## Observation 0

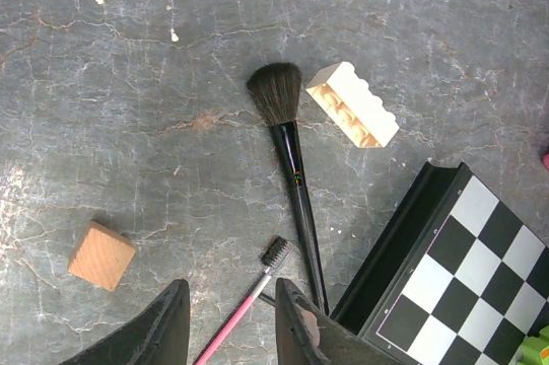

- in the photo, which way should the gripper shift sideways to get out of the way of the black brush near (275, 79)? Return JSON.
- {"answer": "left"}
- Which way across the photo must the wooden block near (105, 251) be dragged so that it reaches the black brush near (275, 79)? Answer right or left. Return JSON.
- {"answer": "right"}
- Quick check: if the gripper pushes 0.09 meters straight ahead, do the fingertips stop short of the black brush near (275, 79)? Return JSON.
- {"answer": true}
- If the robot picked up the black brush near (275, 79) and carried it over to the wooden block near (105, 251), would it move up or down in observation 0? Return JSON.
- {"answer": "down"}
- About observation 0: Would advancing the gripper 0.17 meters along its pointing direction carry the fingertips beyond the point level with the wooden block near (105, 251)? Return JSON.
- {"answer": true}
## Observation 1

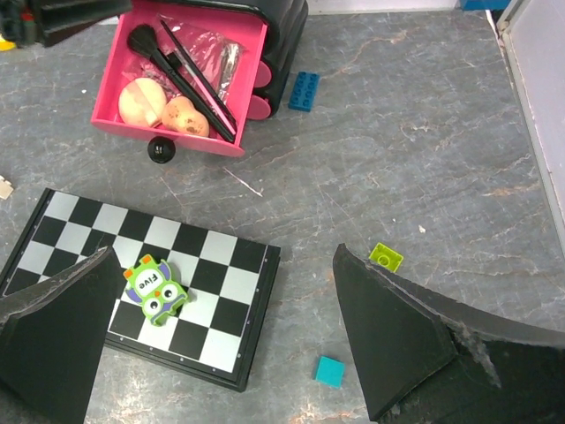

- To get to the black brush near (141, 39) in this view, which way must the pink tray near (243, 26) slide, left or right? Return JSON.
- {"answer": "left"}
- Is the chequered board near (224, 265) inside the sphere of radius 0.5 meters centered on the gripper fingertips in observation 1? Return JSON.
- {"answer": true}
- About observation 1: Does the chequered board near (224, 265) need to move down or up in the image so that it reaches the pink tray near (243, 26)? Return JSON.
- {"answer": "up"}
